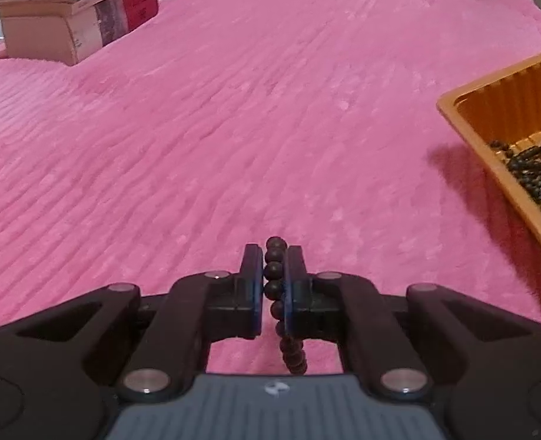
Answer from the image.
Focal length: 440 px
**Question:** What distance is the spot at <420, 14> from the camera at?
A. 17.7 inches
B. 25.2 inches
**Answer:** B. 25.2 inches

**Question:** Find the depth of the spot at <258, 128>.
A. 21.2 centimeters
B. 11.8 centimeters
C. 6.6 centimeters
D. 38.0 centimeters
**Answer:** D. 38.0 centimeters

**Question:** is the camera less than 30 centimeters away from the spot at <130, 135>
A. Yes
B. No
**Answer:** B. No

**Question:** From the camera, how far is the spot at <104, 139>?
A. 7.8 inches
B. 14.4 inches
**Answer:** B. 14.4 inches

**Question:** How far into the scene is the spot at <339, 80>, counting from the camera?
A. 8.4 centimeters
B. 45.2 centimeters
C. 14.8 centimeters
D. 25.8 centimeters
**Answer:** B. 45.2 centimeters

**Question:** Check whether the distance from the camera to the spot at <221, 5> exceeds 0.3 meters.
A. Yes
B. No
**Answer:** A. Yes

